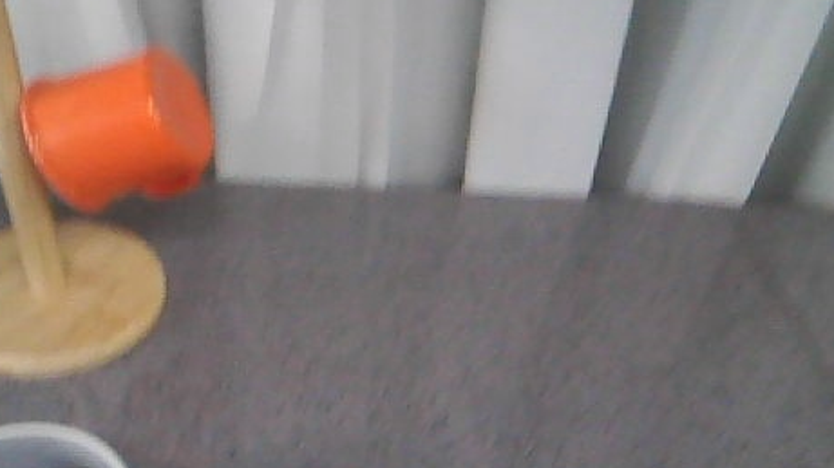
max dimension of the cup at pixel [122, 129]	9 centimeters
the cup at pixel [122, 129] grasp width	6 centimeters
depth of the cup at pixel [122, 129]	43 centimeters
